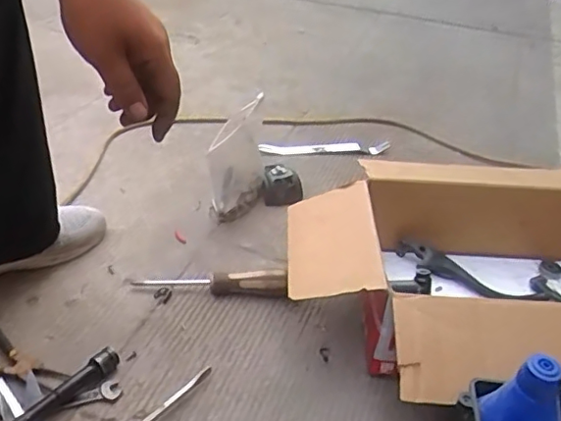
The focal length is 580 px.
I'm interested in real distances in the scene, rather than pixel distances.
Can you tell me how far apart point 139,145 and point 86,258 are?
299 millimetres

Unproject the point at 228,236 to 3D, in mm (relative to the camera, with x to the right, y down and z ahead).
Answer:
(-80, 39, 883)

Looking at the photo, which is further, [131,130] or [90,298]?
[131,130]

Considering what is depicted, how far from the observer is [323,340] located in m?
0.73

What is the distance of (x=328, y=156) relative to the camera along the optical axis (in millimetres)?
1120

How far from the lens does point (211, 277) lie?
0.77 meters

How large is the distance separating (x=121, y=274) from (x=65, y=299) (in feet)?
0.26

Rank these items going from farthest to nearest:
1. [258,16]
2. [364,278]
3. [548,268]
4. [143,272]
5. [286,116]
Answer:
[258,16], [286,116], [548,268], [143,272], [364,278]

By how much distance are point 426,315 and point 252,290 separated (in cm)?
26.3

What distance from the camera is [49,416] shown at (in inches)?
23.23

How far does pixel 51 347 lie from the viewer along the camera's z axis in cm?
68.7

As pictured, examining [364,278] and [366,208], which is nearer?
[364,278]

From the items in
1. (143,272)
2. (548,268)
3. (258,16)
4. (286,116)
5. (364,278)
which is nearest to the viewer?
(364,278)

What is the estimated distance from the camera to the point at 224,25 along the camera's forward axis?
183.6 cm

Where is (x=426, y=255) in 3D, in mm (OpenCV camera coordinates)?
(206, 64, 824)

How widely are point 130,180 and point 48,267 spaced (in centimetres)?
23.9

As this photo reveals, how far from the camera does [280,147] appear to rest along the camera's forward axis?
1.16m

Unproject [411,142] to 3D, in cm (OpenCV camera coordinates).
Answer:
(29.4, -15.2, 130.4)

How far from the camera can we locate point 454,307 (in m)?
0.60

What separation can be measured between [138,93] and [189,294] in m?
0.36

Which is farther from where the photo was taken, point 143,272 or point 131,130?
point 131,130

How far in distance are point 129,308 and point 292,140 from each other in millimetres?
558

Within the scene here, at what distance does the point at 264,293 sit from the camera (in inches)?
30.37
